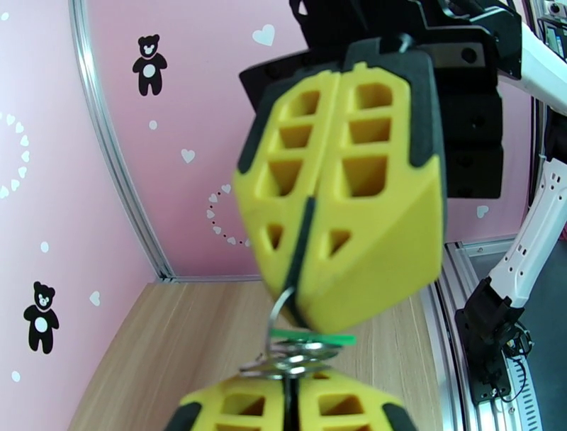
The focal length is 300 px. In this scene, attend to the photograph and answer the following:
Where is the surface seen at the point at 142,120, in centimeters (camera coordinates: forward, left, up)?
(61.8, 35.8, 24.5)

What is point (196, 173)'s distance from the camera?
667 millimetres

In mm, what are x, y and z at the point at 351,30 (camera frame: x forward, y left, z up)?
(94, -23, 73)

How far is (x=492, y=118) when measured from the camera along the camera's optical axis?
8.2cm

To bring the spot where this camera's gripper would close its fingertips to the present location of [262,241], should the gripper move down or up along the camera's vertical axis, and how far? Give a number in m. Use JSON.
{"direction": "up", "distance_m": 0.044}

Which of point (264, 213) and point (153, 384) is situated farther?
point (153, 384)

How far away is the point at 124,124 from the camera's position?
626mm

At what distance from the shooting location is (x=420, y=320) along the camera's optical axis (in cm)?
48.5

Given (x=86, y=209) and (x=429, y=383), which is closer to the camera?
(x=429, y=383)

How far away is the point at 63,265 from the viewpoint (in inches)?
19.38

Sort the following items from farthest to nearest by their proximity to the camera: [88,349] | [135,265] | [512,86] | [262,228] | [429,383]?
1. [135,265]
2. [88,349]
3. [512,86]
4. [429,383]
5. [262,228]

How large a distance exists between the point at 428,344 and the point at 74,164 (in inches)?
32.83

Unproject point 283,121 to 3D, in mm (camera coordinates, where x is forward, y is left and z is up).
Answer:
(75, 2, 26)

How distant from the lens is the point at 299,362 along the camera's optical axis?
0.073 meters

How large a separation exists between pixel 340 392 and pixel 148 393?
55.1cm

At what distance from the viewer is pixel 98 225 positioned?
24.27 inches

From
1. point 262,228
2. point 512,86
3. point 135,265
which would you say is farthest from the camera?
point 135,265

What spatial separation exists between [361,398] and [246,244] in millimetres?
693

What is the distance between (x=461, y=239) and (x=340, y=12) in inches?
27.12

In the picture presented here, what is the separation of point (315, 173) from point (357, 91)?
0.027 metres

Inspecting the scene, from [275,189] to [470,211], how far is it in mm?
676

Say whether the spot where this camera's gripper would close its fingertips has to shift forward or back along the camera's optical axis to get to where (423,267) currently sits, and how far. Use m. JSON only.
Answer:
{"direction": "back", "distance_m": 0.030}

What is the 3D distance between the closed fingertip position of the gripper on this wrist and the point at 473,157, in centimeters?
9.8

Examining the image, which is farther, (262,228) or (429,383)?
(429,383)

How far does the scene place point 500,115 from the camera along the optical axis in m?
0.080

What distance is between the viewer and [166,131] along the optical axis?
62.4 centimetres

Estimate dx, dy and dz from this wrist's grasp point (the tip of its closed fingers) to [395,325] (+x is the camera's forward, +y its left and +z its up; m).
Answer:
(0.402, -0.185, -0.138)
